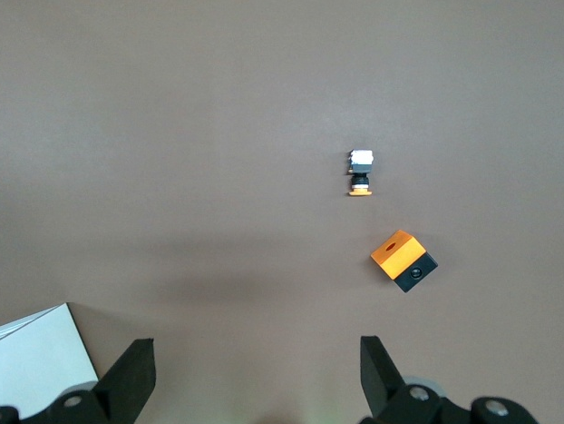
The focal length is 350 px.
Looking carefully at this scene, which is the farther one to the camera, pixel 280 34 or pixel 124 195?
pixel 124 195

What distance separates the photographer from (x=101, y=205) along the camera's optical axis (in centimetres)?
65.0

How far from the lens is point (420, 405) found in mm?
98

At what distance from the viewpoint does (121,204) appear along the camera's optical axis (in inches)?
25.54

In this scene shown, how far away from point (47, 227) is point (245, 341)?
0.434m

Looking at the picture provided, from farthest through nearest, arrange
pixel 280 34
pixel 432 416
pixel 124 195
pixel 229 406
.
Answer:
pixel 229 406
pixel 124 195
pixel 280 34
pixel 432 416

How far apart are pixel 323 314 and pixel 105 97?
22.18 inches

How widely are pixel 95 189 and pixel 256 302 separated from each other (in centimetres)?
36.6

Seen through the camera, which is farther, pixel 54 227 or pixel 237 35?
pixel 54 227

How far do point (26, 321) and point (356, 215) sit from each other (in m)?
0.622

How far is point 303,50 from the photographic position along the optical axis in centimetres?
60.9

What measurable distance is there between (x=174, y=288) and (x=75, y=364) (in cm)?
22.4

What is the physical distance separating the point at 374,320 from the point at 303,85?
1.480 ft

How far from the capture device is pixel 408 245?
568 millimetres

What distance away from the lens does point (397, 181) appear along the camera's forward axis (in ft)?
2.071

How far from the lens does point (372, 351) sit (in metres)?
0.135

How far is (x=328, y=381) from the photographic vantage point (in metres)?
0.678

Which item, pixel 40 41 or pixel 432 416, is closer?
pixel 432 416

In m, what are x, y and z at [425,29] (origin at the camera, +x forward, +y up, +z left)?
(0.599, 0.312, -0.246)

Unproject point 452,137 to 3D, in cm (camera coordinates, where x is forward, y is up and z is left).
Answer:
(62.0, 13.1, -30.1)

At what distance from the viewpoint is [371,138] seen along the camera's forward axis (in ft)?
2.049

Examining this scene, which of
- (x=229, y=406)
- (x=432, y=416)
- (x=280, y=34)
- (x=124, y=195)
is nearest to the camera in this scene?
(x=432, y=416)

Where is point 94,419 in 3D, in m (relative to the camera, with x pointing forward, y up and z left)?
(0.095, -0.057, 0.052)
